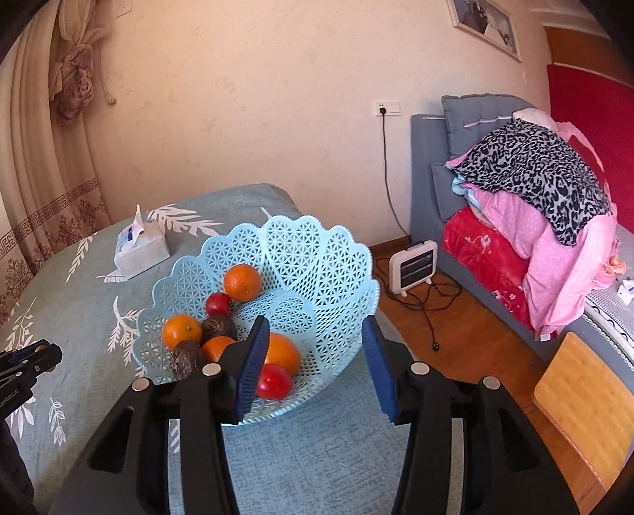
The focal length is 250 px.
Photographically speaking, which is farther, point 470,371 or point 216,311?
point 470,371

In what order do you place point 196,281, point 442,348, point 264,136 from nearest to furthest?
point 196,281 < point 442,348 < point 264,136

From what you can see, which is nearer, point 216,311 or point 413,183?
point 216,311

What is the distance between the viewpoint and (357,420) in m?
0.138

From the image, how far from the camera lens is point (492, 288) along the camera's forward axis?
970 millimetres

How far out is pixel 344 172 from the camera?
1257 millimetres

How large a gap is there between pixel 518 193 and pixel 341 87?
3.150 ft

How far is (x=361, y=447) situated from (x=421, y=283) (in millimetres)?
1316

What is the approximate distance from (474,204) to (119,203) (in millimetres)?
1774

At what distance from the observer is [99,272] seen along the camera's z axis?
1.116 feet

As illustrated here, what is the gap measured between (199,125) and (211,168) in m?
0.218

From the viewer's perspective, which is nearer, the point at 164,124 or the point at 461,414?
the point at 461,414

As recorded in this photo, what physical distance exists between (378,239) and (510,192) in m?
0.880

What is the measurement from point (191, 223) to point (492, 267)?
118.9 centimetres

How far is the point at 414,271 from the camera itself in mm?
1242

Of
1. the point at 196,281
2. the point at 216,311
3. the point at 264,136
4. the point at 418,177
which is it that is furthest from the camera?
the point at 418,177

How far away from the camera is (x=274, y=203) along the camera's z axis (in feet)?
1.562

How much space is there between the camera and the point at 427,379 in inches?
2.70

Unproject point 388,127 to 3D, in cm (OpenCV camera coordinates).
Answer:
(40.1, -72.0, 120.4)

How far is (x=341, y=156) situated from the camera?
1.207 m

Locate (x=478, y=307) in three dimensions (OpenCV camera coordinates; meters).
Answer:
(0.855, 0.261, 1.094)

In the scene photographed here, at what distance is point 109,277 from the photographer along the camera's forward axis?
1.055 ft

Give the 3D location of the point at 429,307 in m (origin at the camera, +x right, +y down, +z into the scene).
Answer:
(0.580, 0.257, 1.166)
